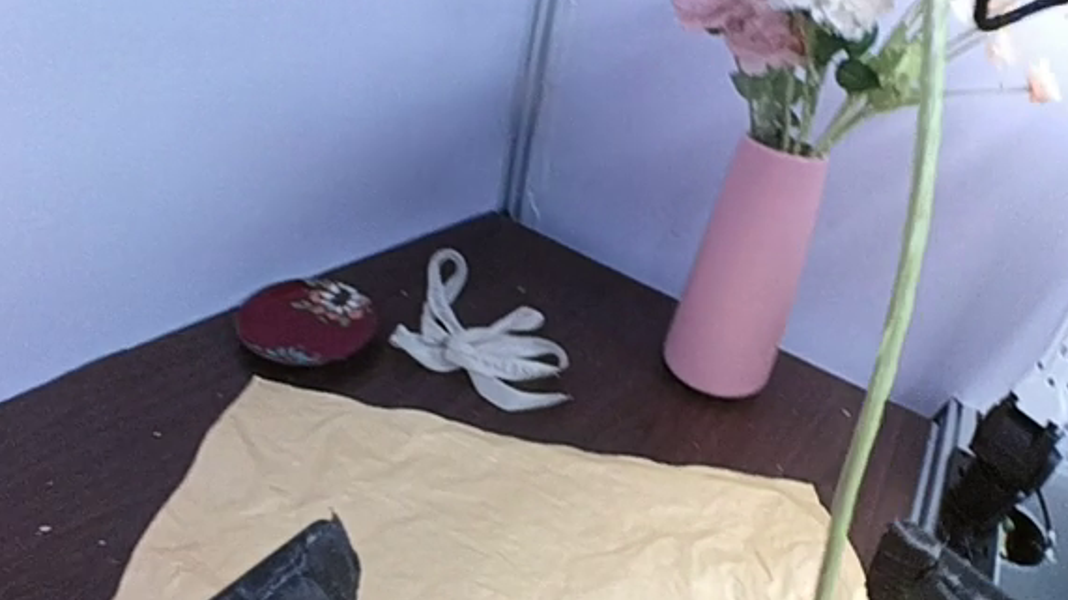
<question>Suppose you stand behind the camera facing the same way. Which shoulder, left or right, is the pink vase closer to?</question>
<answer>right</answer>
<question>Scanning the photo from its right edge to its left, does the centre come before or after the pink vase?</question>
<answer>after</answer>
